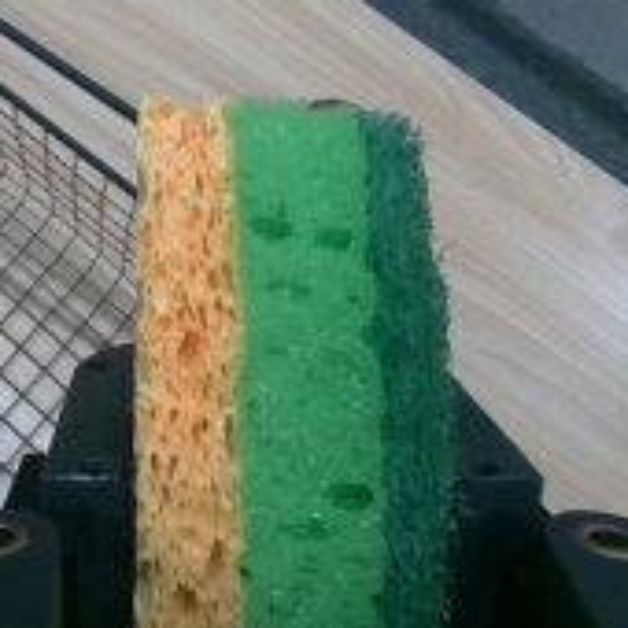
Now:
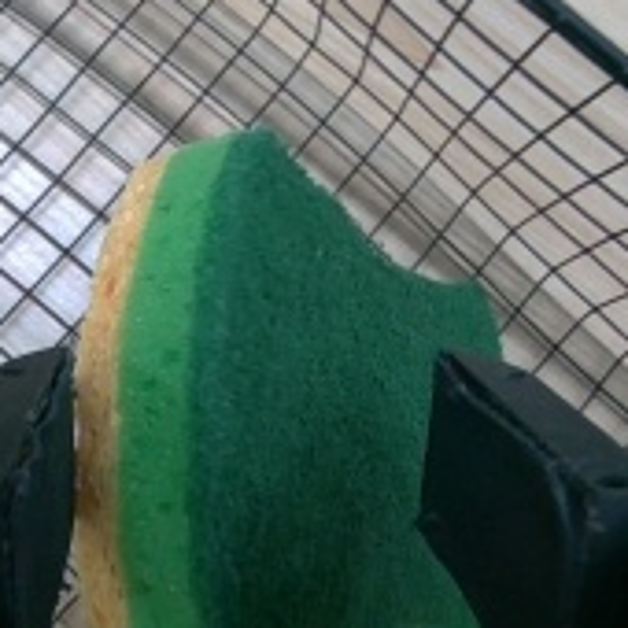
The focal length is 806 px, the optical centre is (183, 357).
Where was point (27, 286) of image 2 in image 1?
out of view
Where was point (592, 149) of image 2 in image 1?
hidden
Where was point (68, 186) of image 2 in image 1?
out of view
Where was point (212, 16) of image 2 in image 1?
out of view
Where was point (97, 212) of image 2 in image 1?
out of view
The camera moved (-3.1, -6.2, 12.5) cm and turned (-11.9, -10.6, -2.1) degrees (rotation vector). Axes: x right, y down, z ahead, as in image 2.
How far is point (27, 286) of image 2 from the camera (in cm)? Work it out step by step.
Same point in image 1: out of view, so can't triangulate
Depth by eye ≈ 18.7 cm
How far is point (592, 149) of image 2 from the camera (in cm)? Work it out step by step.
Same point in image 1: hidden, so can't triangulate
Depth by eye ≈ 19.7 cm
